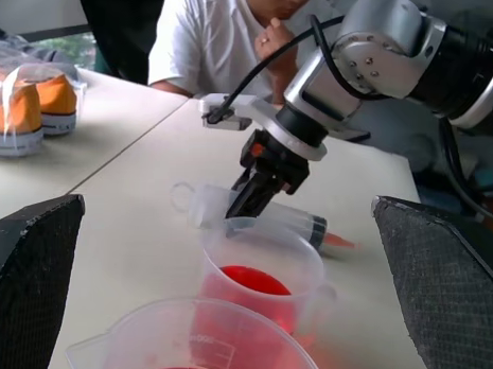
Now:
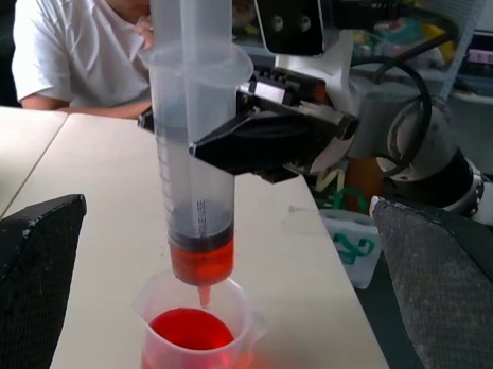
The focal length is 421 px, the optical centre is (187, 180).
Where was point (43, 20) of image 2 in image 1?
[186, 14]
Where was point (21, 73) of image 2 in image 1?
[156, 62]
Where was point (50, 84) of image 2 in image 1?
[179, 73]
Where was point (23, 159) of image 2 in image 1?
[137, 125]
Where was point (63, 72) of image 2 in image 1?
[193, 65]
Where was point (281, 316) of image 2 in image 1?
[357, 317]
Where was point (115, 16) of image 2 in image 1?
[252, 20]
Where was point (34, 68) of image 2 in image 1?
[168, 57]
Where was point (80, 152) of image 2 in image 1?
[190, 129]
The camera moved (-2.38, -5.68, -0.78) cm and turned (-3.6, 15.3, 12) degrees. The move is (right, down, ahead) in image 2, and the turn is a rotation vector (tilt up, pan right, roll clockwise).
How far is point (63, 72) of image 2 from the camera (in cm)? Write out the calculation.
Same point in image 1: (193, 65)
Lens distortion: small
With the camera's turn undone = (193, 65) rotated by (3.6, -15.3, -12) degrees = (49, 44)
Disparity in y = 44 − 72 = -28 px
Pixels from centre = 44 − 180 = -136 px
Depth = (focal length × move down − pixels from centre × move ahead) / disparity = (421 × (-5.68) − (-136) × (-0.78)) / (-28) = (-2391.28 − 106.08) / (-28) = -2497.36 / (-28) = 89.2 cm
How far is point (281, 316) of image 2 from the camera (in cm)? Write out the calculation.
Same point in image 1: (357, 317)
Lens distortion: small
With the camera's turn undone = (357, 317) rotated by (3.6, -15.3, -12) degrees = (255, 256)
Disparity in y = 256 − 316 = -60 px
Pixels from centre = 256 − 180 = 76 px
Depth = (focal length × move down − pixels from centre × move ahead) / disparity = (421 × (-5.68) − 76 × (-0.78)) / (-60) = (-2391.28 − (-59.28)) / (-60) = -2332 / (-60) = 38.9 cm
